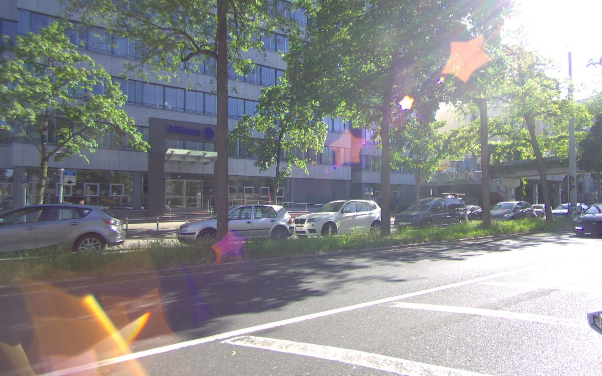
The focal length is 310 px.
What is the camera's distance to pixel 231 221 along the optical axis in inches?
406

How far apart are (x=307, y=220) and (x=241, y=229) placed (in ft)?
9.26

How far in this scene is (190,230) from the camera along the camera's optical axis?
971 centimetres

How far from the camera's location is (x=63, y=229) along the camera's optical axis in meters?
7.99

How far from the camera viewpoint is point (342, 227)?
12.8m

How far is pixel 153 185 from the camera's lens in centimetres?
2390

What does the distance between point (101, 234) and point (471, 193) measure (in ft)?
127

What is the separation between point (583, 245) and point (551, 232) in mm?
4857

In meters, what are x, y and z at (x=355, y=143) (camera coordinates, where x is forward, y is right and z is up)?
(44.16, 7.47, 6.47)

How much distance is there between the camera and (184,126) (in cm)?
2505

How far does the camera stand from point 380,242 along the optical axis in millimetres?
10404

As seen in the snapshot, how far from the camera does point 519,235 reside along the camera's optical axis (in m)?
13.2

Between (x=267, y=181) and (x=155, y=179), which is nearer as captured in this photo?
(x=155, y=179)

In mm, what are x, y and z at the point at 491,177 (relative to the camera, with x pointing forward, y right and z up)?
(38693, 23595, 1561)

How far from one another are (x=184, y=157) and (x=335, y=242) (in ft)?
63.3

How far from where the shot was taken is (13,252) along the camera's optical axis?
20.5 feet

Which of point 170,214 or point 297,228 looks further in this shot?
point 170,214

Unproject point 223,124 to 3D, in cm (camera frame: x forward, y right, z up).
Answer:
(867, -225, 177)

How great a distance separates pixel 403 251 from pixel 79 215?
29.9ft

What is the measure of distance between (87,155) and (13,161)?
447 cm

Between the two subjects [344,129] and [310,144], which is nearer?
[310,144]

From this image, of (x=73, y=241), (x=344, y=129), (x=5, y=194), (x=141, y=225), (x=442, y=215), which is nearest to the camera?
(x=73, y=241)

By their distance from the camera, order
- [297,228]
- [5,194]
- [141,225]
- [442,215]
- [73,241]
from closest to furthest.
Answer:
1. [73,241]
2. [297,228]
3. [442,215]
4. [141,225]
5. [5,194]
